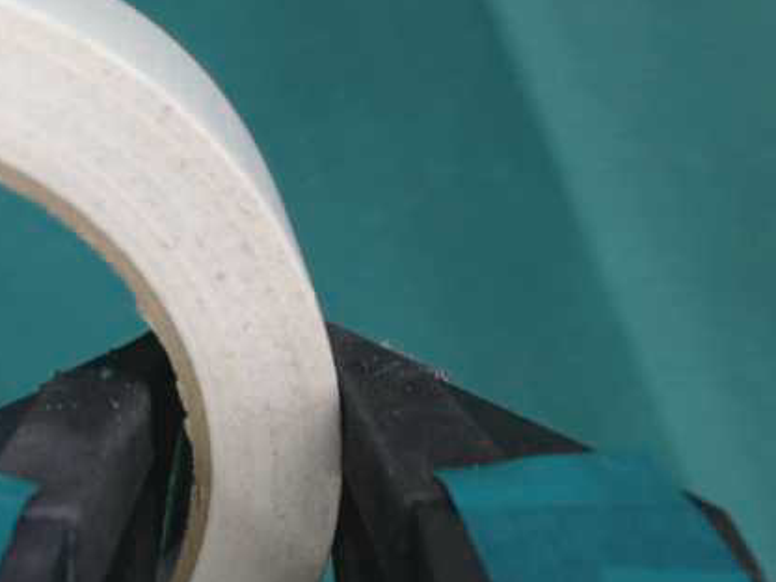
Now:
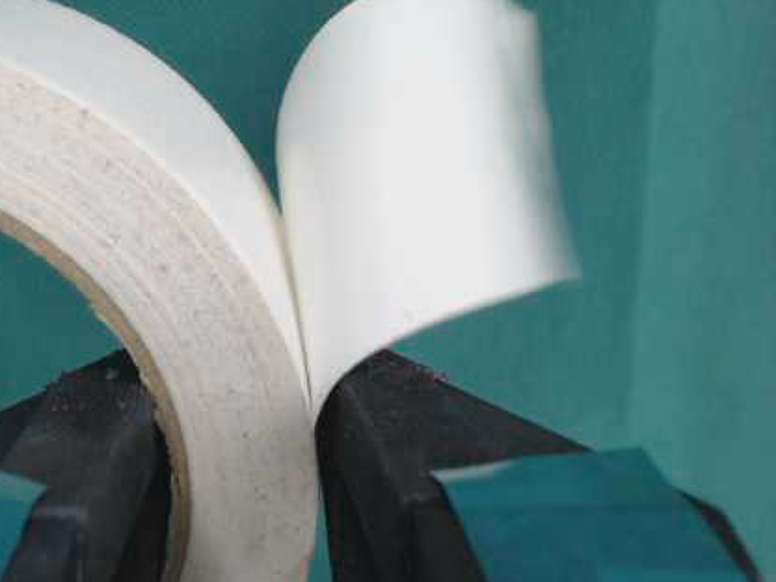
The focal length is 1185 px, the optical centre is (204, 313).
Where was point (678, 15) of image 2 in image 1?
[632, 197]
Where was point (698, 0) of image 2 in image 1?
[645, 178]
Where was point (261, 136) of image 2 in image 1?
hidden
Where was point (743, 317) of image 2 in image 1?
out of view
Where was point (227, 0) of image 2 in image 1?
hidden
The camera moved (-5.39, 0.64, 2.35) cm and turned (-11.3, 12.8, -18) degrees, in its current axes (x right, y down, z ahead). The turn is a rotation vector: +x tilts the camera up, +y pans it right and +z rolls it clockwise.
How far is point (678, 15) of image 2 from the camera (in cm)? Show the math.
Same point in image 1: (632, 197)
Lens distortion: small
With the camera's turn undone = (632, 197) rotated by (11.3, -12.8, 18) degrees = (412, 66)
Parallax in x = 412 - 678 = -266 px
Pixels from centre = 412 - 204 = 208 px
Depth = (focal length * move right - pixels from centre * move ahead) / parallax = (1185 * (-5.39) - 208 * 2.35) / (-266) = (-6387.15 - 488.8) / (-266) = -6875.95 / (-266) = 25.8 cm
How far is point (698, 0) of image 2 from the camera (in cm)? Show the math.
Same point in image 1: (645, 178)
Lens distortion: small
With the camera's turn undone = (645, 178) rotated by (11.3, -12.8, 18) degrees = (430, 52)
Parallax in x = 430 - 698 = -268 px
Pixels from centre = 430 - 204 = 226 px
Depth = (focal length * move right - pixels from centre * move ahead) / parallax = (1185 * (-5.39) - 226 * 2.35) / (-268) = (-6387.15 - 531.1) / (-268) = -6918.25 / (-268) = 25.8 cm
